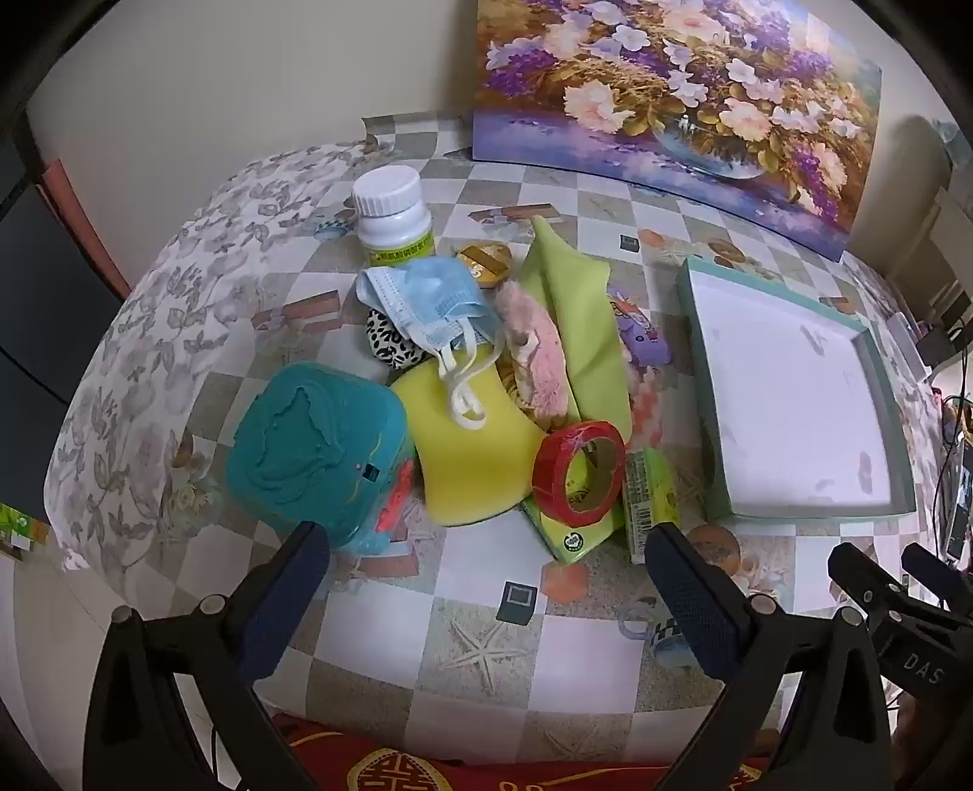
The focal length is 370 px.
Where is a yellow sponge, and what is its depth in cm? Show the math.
Location: (469, 445)
Endpoints: (417, 451), (530, 419)
Span in the image = sqrt((530 - 417)^2 + (451 - 419)^2) = 117 px
Real span: about 6.2 cm
Distance from the camera = focal length * real span / span in the image = 370 * 6.2 / 117 = 19.6 cm
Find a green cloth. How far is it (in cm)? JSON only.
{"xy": [578, 317], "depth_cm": 21.3}
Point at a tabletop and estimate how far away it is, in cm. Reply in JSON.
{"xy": [487, 658], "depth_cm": 18.5}
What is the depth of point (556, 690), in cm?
17.4
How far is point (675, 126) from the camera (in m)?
0.311
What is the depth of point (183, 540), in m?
0.210
